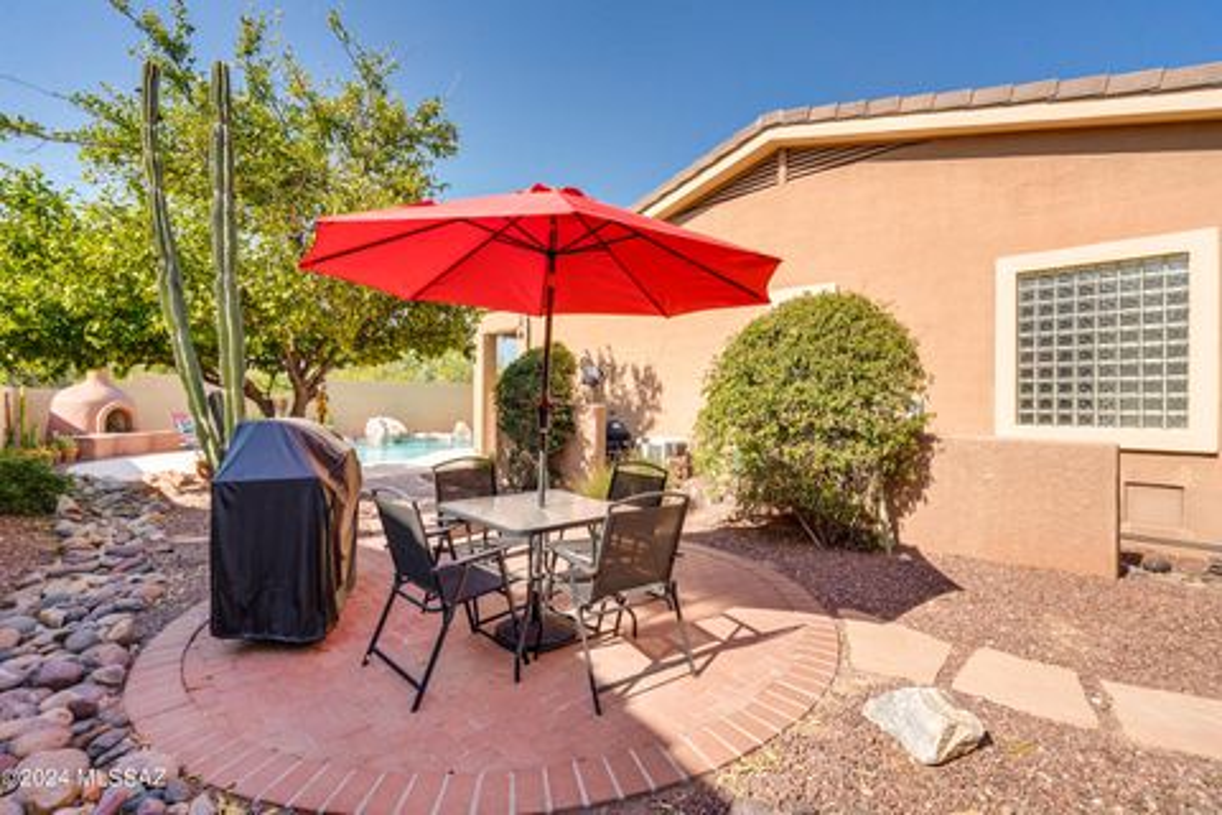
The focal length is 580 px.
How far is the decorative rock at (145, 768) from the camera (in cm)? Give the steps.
Opposite edges: (113, 765), (179, 773)
True size ~ 31.1 cm
Size in pixels = sqrt((179 - 113)**2 + (773 - 765)**2) = 66 px
Depth = focal length * true size / size in pixels = 580 * 31.1 / 66 = 273.3 cm
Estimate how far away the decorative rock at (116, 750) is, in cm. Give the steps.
Opposite edges: (93, 765), (133, 740)
True size ~ 22.8 cm
Size in pixels = sqrt((133 - 93)**2 + (765 - 740)**2) = 47 px
Depth = focal length * true size / size in pixels = 580 * 22.8 / 47 = 281.4 cm
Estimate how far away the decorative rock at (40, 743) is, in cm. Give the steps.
Opposite edges: (9, 748), (72, 731)
True size ~ 32.4 cm
Size in pixels = sqrt((72 - 9)**2 + (748 - 731)**2) = 65 px
Depth = focal length * true size / size in pixels = 580 * 32.4 / 65 = 289.1 cm
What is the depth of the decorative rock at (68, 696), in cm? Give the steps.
Opposite edges: (42, 700), (105, 695)
True size ~ 36.2 cm
Size in pixels = sqrt((105 - 42)**2 + (700 - 695)**2) = 63 px
Depth = focal length * true size / size in pixels = 580 * 36.2 / 63 = 333.3 cm
